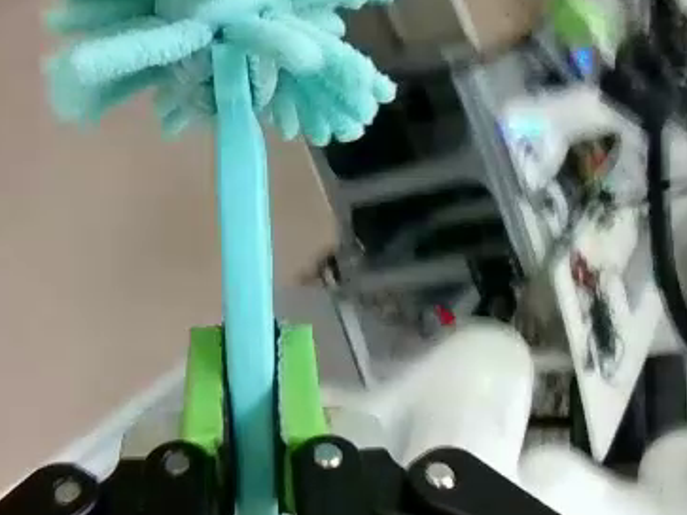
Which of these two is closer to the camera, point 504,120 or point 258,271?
point 258,271

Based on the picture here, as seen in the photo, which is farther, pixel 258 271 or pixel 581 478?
pixel 581 478

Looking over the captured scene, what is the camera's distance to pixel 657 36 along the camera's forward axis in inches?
14.98

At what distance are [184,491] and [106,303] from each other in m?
0.538

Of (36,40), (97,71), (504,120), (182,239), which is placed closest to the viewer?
(97,71)

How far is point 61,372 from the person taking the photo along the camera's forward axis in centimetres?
56.1

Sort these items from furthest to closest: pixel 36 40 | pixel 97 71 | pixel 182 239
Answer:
pixel 182 239 → pixel 36 40 → pixel 97 71

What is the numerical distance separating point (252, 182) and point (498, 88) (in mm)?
1679

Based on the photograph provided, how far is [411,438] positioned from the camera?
664 mm

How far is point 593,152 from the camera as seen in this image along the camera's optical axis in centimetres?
214.4

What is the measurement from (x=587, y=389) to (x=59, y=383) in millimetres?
1592

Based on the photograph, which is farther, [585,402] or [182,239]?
[585,402]

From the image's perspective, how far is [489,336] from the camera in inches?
27.58

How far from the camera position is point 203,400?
0.124m

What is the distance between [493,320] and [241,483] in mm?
2938

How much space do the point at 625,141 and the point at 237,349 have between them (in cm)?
256.2

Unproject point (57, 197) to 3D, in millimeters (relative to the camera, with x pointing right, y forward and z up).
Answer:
(-254, 574, 51)

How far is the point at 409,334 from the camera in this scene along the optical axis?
2550mm

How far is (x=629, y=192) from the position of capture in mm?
2301

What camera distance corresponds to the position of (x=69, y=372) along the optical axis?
1.860 ft

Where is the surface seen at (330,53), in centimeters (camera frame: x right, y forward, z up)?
(-0.2, 14.0, 4.3)

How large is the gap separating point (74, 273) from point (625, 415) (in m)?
2.675

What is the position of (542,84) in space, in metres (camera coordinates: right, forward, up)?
(0.600, 1.944, 0.501)
